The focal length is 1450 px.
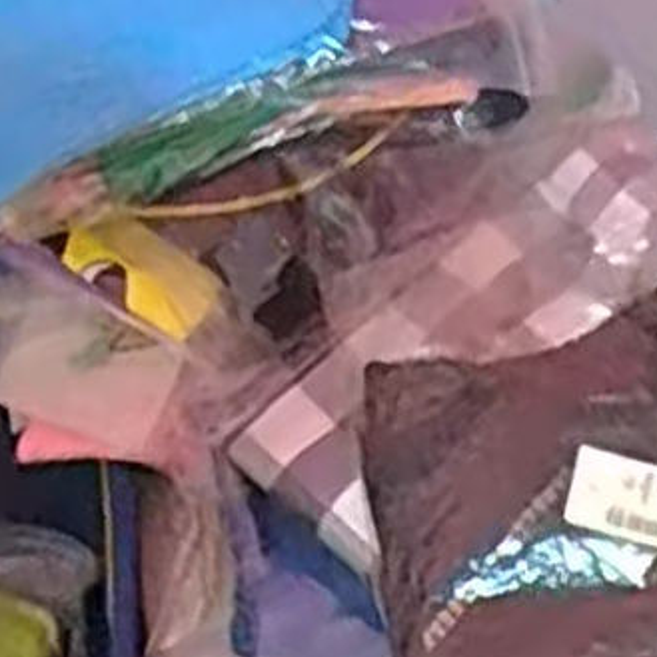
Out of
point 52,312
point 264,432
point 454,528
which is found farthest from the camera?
point 52,312

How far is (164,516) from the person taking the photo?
2.229 ft

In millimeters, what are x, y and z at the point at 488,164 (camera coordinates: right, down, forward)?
(75, -77, 685)

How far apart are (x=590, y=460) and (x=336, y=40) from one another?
8.54 inches

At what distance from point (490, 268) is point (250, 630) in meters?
0.192

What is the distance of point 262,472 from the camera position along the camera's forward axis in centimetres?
63.6

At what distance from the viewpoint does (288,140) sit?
26.28 inches

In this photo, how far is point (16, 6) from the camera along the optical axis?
0.731 metres

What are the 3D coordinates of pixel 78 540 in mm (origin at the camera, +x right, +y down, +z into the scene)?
(-177, 149, 1028)

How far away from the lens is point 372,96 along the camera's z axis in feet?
2.186

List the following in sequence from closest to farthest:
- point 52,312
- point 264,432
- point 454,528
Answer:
1. point 454,528
2. point 264,432
3. point 52,312

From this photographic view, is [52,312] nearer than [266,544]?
No

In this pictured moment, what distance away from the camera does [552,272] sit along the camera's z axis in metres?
0.657

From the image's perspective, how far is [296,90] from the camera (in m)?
0.657

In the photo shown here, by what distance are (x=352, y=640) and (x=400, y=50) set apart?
0.257 meters

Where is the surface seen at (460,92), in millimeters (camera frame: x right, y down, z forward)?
(61, -110, 679)

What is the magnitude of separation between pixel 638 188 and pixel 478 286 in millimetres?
85

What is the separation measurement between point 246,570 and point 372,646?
0.069 meters

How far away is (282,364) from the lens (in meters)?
0.671

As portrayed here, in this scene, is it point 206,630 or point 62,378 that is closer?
point 206,630

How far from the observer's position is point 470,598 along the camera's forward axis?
0.566 metres

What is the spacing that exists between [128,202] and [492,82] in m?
0.180
